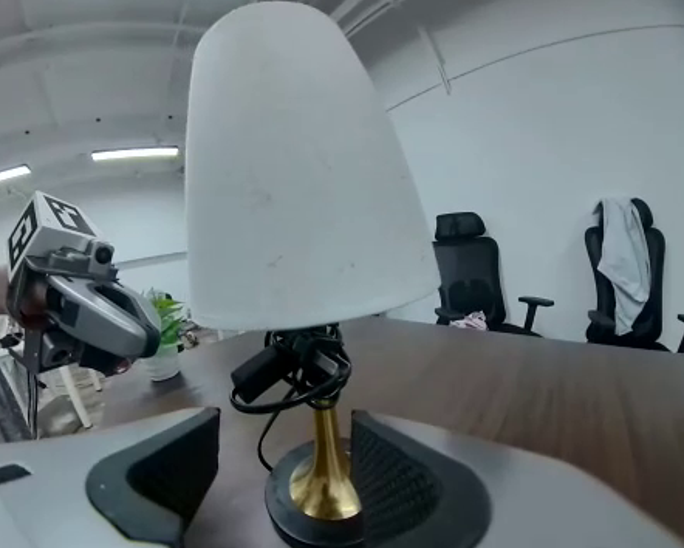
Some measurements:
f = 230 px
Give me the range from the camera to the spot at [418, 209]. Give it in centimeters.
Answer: 11.7 centimeters.
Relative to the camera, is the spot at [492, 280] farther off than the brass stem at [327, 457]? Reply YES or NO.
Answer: YES.
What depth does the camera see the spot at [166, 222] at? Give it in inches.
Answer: 143.1 inches.
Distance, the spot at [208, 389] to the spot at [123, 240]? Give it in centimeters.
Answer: 451.9 centimeters.
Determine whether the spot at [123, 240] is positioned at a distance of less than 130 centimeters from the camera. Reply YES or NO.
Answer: NO.
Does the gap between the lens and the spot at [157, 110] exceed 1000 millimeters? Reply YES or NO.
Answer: YES.
